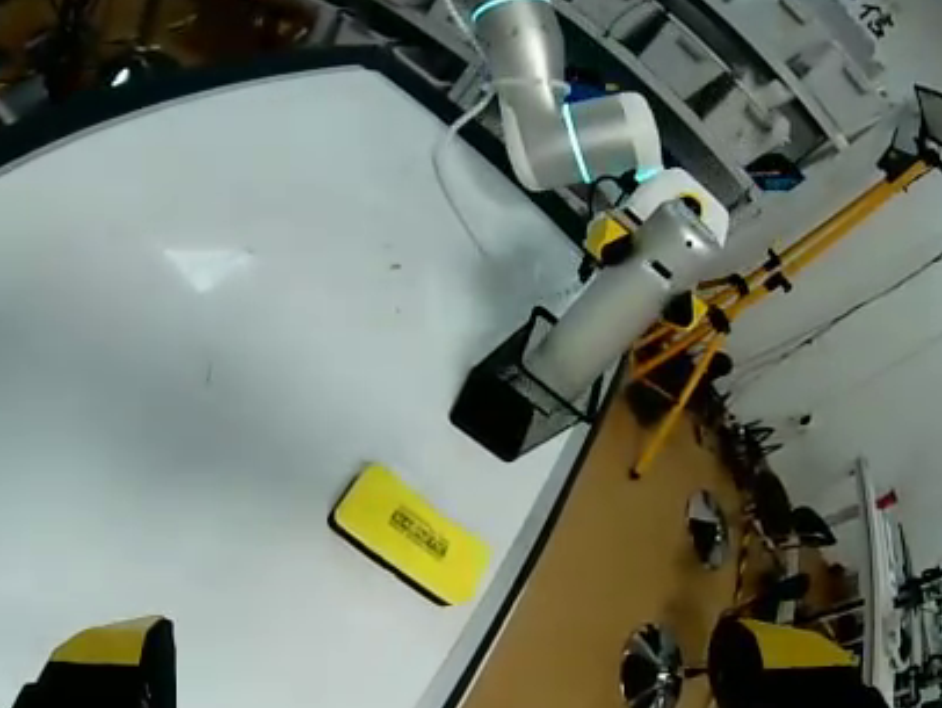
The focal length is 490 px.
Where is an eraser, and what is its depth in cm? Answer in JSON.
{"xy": [409, 532], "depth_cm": 32.3}
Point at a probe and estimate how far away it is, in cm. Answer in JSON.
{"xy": [622, 305], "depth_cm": 29.2}
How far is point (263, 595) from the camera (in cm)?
27.4
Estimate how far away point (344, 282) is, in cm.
41.5
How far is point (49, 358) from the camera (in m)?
0.250
